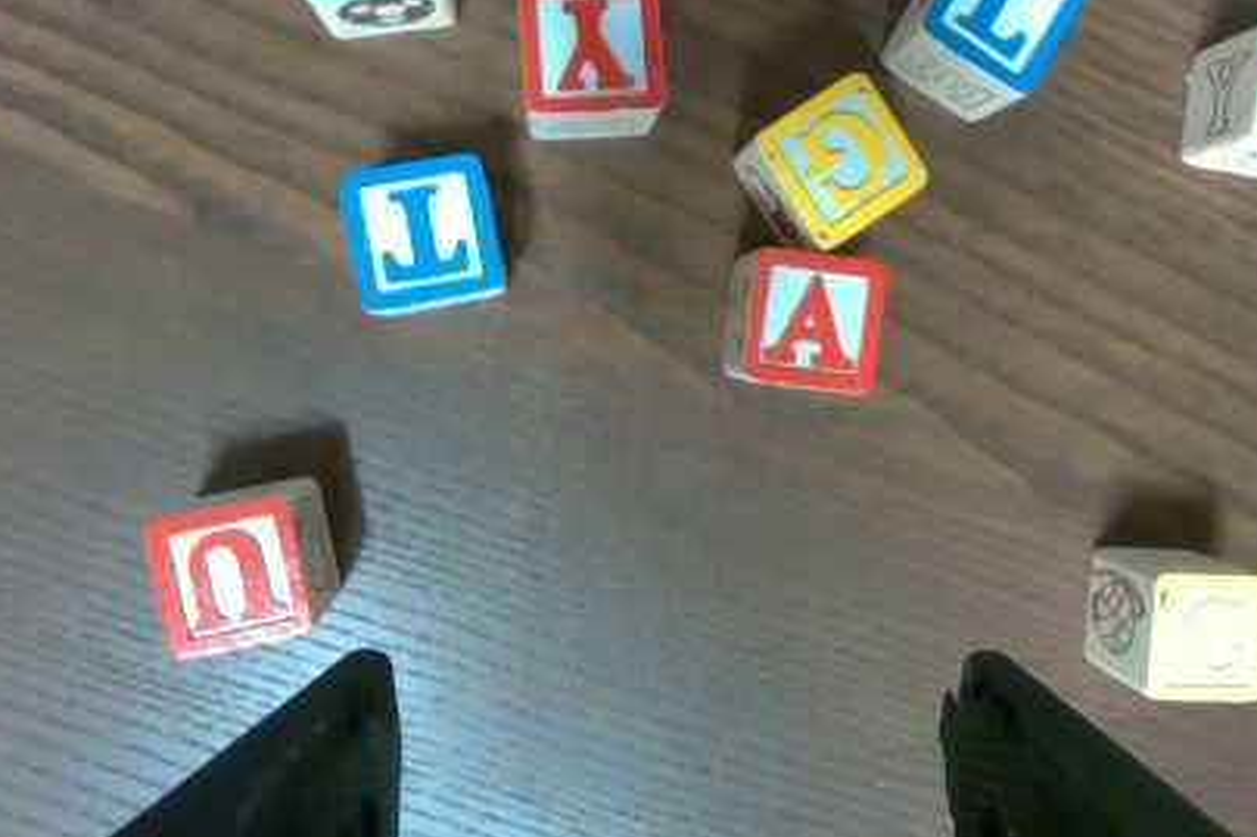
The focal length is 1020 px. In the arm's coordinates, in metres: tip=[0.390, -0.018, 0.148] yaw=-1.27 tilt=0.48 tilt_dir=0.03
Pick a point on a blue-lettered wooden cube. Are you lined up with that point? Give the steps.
Blue-lettered wooden cube: pixel (415, 206)
Where the gripper would land: (574, 493)
Error right in the image ≈ -0.036 m
Error up in the image ≈ 0.066 m
Image right, in the arm's axes = (cos(yaw), sin(yaw)) = (cos(-1.27), sin(-1.27)) = (0.296, -0.955)
Image up, in the arm's axes = (-sin(yaw), cos(yaw)) = (0.955, 0.296)
Move = error right × image right + error up × image up = -0.036 × (0.296, -0.955) + 0.066 × (0.955, 0.296) = (0.052, 0.054) m
Goal = tip + move = (0.390, -0.018) + (0.052, 0.054) = (0.442, 0.036) m
Length of the move = √(0.052² + 0.054²) = 0.075 m
Lined up (within 0.02 m)? 0.075 ≥ 0.02, so no
